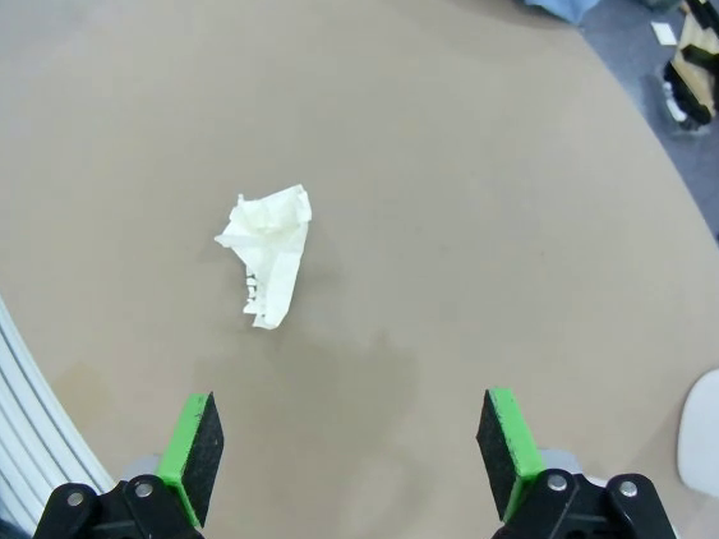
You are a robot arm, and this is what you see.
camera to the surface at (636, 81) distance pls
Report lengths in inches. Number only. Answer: 58.4
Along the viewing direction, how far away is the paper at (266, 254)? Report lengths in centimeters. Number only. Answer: 32.2
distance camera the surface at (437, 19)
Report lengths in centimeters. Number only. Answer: 38.1
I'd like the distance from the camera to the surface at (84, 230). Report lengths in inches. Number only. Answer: 12.5
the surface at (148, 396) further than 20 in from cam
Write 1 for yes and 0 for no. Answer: 0
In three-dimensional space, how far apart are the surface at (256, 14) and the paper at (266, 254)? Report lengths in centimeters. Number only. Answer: 21.6
